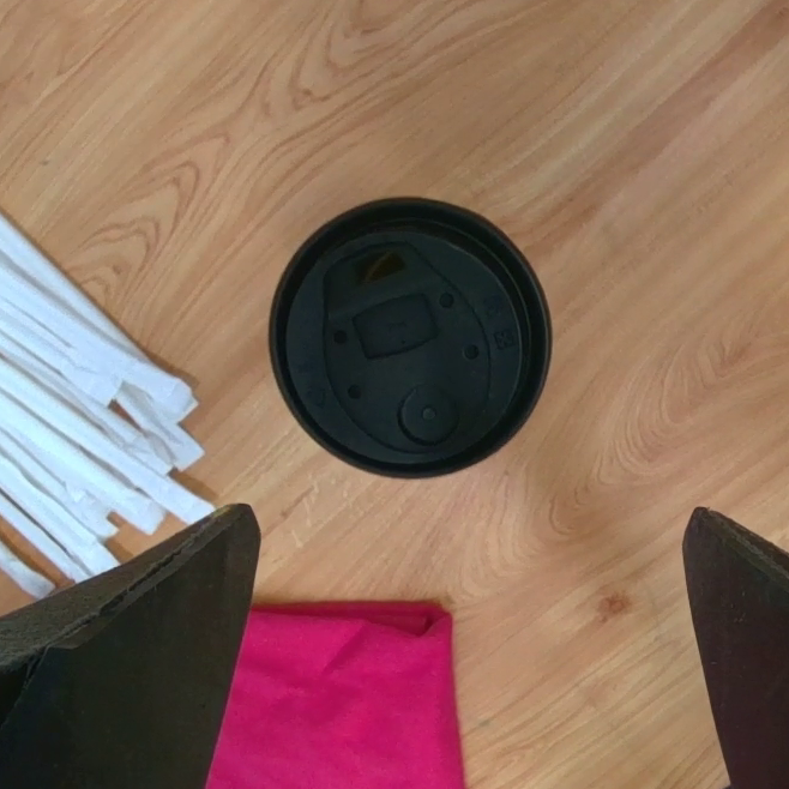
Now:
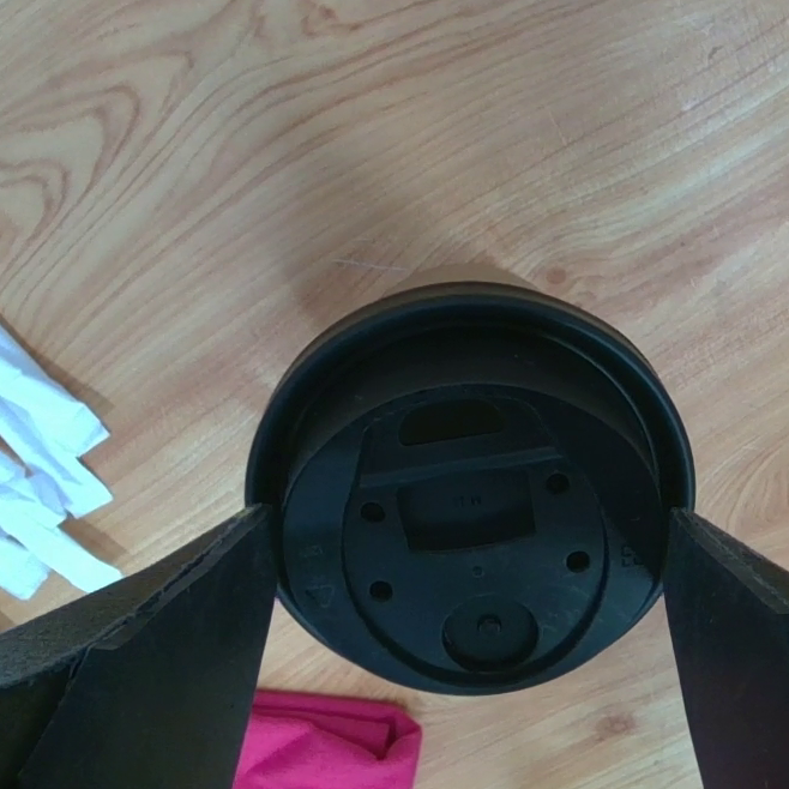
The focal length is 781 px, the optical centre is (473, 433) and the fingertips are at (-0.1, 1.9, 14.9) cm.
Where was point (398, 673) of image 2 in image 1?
[378, 452]
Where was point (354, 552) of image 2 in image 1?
[333, 366]
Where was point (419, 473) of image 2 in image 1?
[362, 305]
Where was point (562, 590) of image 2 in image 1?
[466, 375]
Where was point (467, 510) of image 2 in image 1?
[394, 329]
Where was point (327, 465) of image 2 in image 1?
[306, 307]
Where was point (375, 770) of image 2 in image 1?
[417, 646]
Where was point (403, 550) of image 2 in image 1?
[363, 360]
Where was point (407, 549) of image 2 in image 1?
[365, 359]
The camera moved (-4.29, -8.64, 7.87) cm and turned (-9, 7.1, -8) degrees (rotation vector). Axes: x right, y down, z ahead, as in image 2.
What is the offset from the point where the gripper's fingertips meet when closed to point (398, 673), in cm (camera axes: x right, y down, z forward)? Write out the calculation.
Match in image 1: (378, 452)
Lens distortion: small
With the camera's turn undone = (378, 452) rotated by (9, -7.1, 8) degrees = (283, 307)
Disparity in y = 307 - 673 = -366 px
Pixels from centre = 307 - 433 = -126 px
Depth = (focal length · move down - pixels from centre · move ahead) / disparity = (781 · (-8.64) - (-126) · 7.87) / (-366) = (-6747.84 - (-991.62)) / (-366) = -5756.22 / (-366) = 15.7 cm
Right of the camera = (x - centre x) · depth / focal length = (398 - 473) · 15.7 / 781 = -1.5 cm
Down from the camera = (y - centre y) · depth / focal length = (673 - 433) · 15.7 / 781 = 4.8 cm
Offset = (right, down, depth) - fingertips = (-1.5, 4.8, 15.7) - (-0.1, 1.9, 14.9) = (-1.4, 2.9, 0.8) cm
Between the fingers? no
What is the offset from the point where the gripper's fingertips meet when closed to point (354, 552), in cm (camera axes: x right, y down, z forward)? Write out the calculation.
Match in image 1: (333, 366)
Lens distortion: small
With the camera's turn undone = (333, 366) rotated by (9, -7.1, 8) degrees = (245, 209)
Disparity in y = 209 - 552 = -343 px
Pixels from centre = 209 - 433 = -224 px
Depth = (focal length · move down - pixels from centre · move ahead) / disparity = (781 · (-8.64) - (-224) · 7.87) / (-343) = (-6747.84 - (-1762.88)) / (-343) = -4984.96 / (-343) = 14.5 cm
Right of the camera = (x - centre x) · depth / focal length = (354 - 473) · 14.5 / 781 = -2.2 cm
Down from the camera = (y - centre y) · depth / focal length = (552 - 433) · 14.5 / 781 = 2.2 cm
Offset = (right, down, depth) - fingertips = (-2.2, 2.2, 14.5) - (-0.1, 1.9, 14.9) = (-2.1, 0.3, -0.4) cm
Between the fingers? maybe
